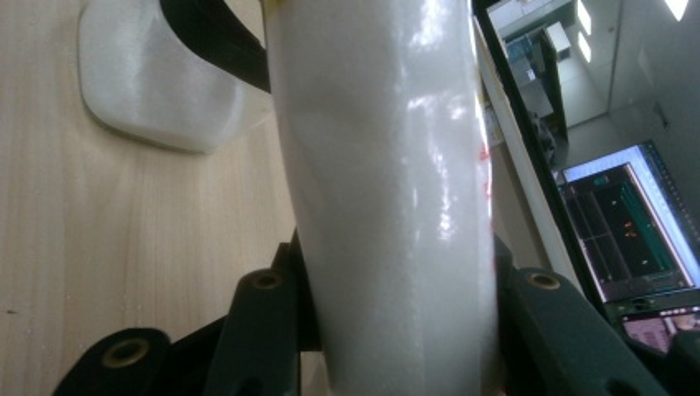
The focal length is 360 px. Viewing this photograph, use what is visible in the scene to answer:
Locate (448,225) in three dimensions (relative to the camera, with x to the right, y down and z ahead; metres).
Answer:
(0.017, 0.005, 0.063)

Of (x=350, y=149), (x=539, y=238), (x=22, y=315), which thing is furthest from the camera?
(x=539, y=238)

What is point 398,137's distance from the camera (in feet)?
0.193

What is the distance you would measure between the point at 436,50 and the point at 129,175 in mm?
156

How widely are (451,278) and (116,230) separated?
14.5 centimetres

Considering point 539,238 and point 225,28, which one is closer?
point 225,28

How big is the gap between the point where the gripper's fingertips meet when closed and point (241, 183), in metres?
0.132

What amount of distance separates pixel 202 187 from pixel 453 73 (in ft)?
0.544

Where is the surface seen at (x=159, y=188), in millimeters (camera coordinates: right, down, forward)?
(-92, -4, 173)

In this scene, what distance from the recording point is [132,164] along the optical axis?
0.166m

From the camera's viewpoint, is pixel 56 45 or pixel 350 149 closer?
pixel 350 149

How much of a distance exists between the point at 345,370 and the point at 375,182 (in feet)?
0.119

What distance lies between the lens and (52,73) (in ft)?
0.491

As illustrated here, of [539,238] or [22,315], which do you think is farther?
[539,238]

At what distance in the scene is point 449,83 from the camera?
0.061 m

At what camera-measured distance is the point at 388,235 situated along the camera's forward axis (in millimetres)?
61

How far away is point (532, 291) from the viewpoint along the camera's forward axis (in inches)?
2.74

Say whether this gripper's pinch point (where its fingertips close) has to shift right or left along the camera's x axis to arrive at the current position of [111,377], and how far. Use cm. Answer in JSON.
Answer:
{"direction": "left", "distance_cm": 4.4}

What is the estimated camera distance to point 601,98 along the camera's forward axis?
3268 millimetres

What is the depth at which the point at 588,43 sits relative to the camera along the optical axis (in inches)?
128.20

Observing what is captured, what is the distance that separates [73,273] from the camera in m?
0.133

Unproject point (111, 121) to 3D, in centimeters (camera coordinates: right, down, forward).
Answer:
(-10.6, -3.4, 15.8)

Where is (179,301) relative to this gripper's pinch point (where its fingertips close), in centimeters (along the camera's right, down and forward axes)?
(-8.7, 4.1, 5.1)

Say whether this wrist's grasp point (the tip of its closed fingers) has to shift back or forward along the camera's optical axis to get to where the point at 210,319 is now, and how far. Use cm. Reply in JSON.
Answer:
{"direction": "forward", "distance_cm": 6.1}

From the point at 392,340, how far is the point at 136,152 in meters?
0.159

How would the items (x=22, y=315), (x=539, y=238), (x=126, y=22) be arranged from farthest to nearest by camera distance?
(x=539, y=238) → (x=126, y=22) → (x=22, y=315)

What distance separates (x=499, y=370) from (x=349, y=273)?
0.036 meters
